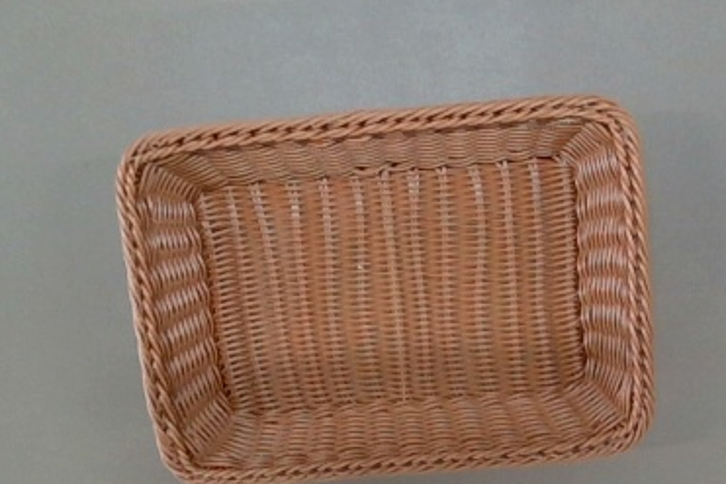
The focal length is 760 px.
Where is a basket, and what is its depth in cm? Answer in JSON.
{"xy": [376, 290], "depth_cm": 55.7}
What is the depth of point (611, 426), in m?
0.52
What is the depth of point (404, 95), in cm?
54.0
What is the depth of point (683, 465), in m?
0.59
